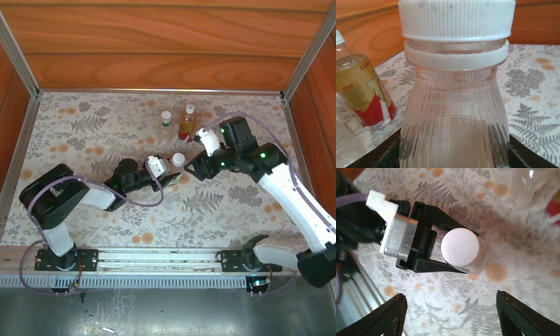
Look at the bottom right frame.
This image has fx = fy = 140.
The distance between the lens and the white disc located at (460, 247) is 0.13 m.
Along the camera's viewing axis, the point at (401, 261) is 0.19 m out.
Seen from the camera, of the point at (340, 247) and the point at (462, 313) the further one is the point at (462, 313).
The depth of the point at (431, 235) is 0.23 m.
From where the picture was taken, the point at (345, 252) is about 0.44 m away.
